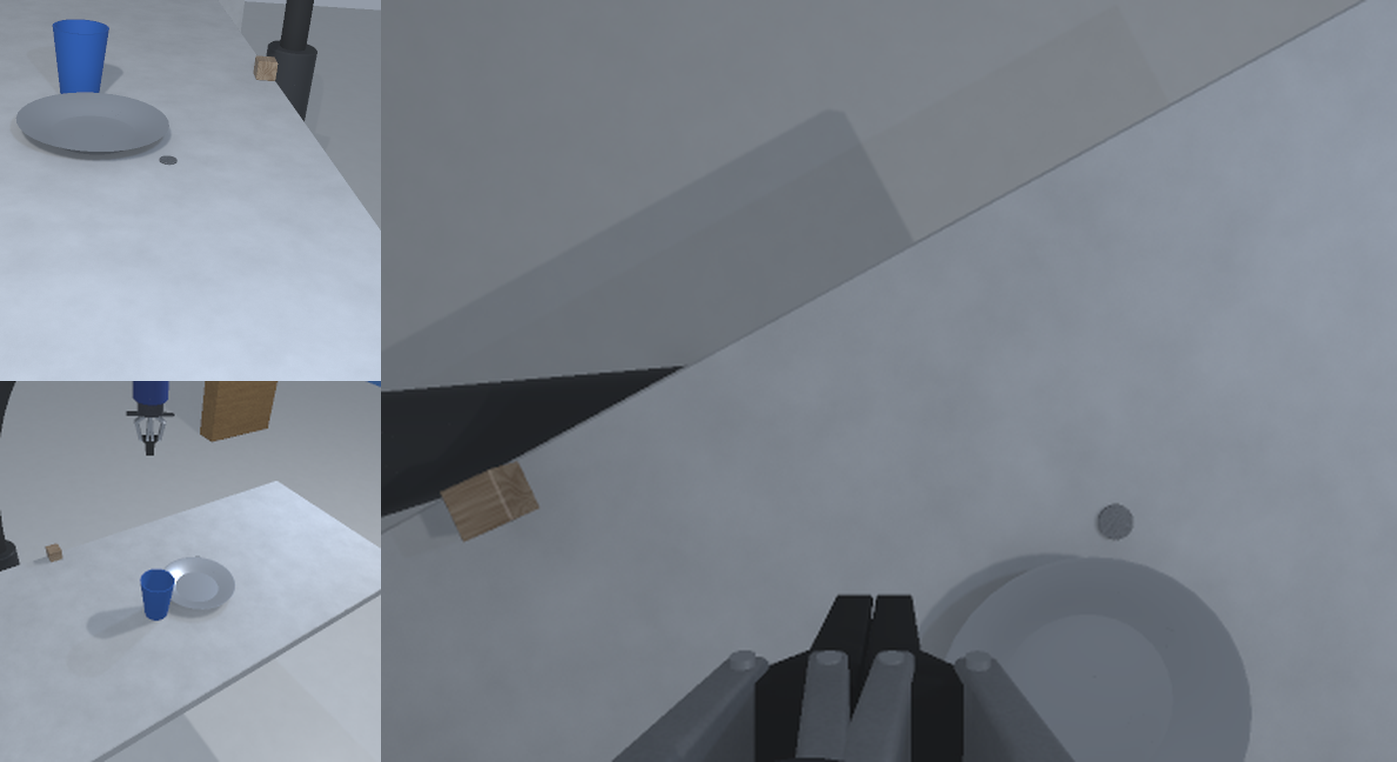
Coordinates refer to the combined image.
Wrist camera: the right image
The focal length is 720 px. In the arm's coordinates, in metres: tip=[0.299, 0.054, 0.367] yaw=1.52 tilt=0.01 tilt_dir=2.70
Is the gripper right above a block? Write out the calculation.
Block: pixel (488, 500)
Going straight down, the gripper lands at: (900, 450)
Error right in the image ≈ -0.233 m
Error up in the image ≈ -0.025 m
Image right, in the arm's axes = (cos(yaw), sin(yaw)) = (cos(1.52), sin(1.52)) = (0.051, 0.999)
Image up, in the arm's axes = (-sin(yaw), cos(yaw)) = (-0.999, 0.051)
Move = error right × image right + error up × image up = -0.233 × (0.051, 0.999) + (-0.025) × (-0.999, 0.051) = (0.013, -0.234) m
Goal = tip + move = (0.299, 0.054) + (0.013, -0.234) = (0.312, -0.180) m
Distance to move = √(0.013² + (-0.234)²) = 0.234 m
Lined up (within 0.02 m)? 0.234 ≥ 0.02, so no
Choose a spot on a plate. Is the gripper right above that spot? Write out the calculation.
Plate: pixel (1118, 661)
Going straight down, the gripper lands at: (900, 450)
Error right in the image ≈ 0.135 m
Error up in the image ≈ -0.129 m
Image right, in the arm's axes = (cos(yaw), sin(yaw)) = (cos(1.52), sin(1.52)) = (0.051, 0.999)
Image up, in the arm's axes = (-sin(yaw), cos(yaw)) = (-0.999, 0.051)
Move = error right × image right + error up × image up = 0.135 × (0.051, 0.999) + (-0.129) × (-0.999, 0.051) = (0.136, 0.128) m
Goal = tip + move = (0.299, 0.054) + (0.136, 0.128) = (0.435, 0.182) m
Distance to move = √(0.136² + 0.128²) = 0.187 m
Lined up (within 0.02 m)? 0.187 ≥ 0.02, so no
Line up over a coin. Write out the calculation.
Coin: pixel (1116, 520)
Going straight down, the gripper lands at: (900, 450)
Error right in the image ≈ 0.133 m
Error up in the image ≈ -0.043 m
Image right, in the arm's axes = (cos(yaw), sin(yaw)) = (cos(1.52), sin(1.52)) = (0.051, 0.999)
Image up, in the arm's axes = (-sin(yaw), cos(yaw)) = (-0.999, 0.051)
Move = error right × image right + error up × image up = 0.133 × (0.051, 0.999) + (-0.043) × (-0.999, 0.051) = (0.050, 0.131) m
Goal = tip + move = (0.299, 0.054) + (0.050, 0.131) = (0.349, 0.185) m
Distance to move = √(0.050² + 0.131²) = 0.140 m
Lined up before the move (within 0.02 m)? 0.140 ≥ 0.02, so no
